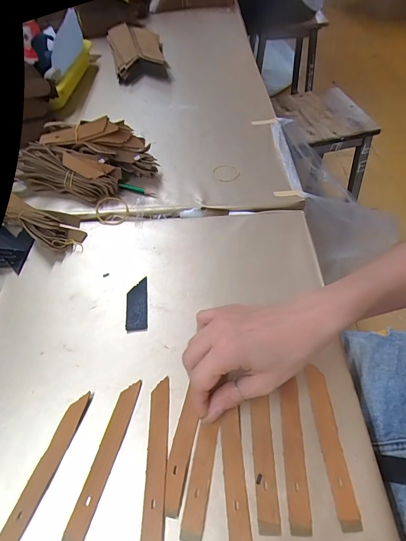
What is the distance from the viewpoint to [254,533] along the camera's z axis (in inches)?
9.55

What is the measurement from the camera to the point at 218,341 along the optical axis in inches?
9.80

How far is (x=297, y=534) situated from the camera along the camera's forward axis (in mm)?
240

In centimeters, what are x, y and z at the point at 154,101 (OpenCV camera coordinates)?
(-9.4, -32.7, 63.2)

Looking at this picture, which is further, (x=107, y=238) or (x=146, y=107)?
(x=146, y=107)

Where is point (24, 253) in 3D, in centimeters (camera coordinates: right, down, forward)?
(-22.0, -2.1, 40.4)

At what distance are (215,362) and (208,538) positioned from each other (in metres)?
0.13

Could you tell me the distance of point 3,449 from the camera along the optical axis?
280 millimetres

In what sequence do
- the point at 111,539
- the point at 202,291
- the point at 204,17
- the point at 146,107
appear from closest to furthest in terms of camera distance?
the point at 111,539 → the point at 202,291 → the point at 146,107 → the point at 204,17

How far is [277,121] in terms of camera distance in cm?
56.7

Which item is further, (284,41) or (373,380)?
(284,41)

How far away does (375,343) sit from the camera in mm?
434

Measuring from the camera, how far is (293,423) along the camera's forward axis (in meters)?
0.28

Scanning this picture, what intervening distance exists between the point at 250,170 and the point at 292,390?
1.092 feet

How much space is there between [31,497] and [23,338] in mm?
146

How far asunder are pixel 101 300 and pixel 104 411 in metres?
0.12

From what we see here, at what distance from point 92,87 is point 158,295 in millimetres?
527

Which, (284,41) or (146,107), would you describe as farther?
(284,41)

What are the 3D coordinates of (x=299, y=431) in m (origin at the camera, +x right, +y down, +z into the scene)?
(0.082, 0.137, 0.279)

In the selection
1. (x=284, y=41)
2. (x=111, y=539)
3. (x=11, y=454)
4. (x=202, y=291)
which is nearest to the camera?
(x=111, y=539)

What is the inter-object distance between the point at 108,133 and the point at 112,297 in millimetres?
226

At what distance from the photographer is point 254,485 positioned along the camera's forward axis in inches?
10.20

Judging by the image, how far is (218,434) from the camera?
279 millimetres
